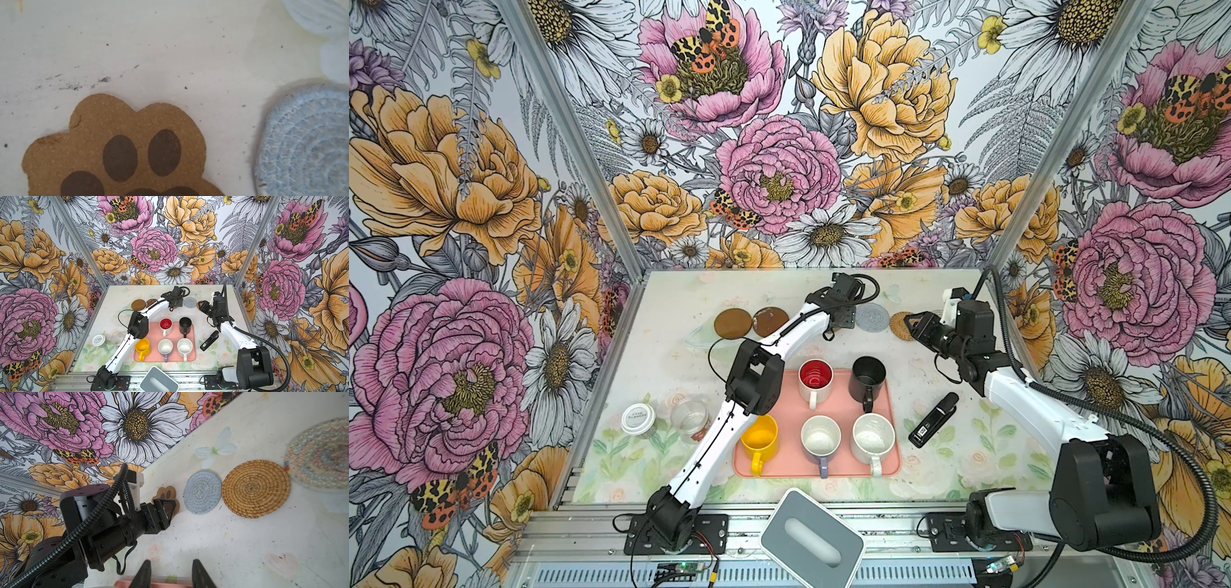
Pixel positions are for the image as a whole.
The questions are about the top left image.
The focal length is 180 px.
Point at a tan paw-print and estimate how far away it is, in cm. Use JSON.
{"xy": [124, 158], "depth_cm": 10.6}
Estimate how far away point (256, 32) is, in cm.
13.0
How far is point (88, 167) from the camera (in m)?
0.104
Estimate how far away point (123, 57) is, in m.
0.123
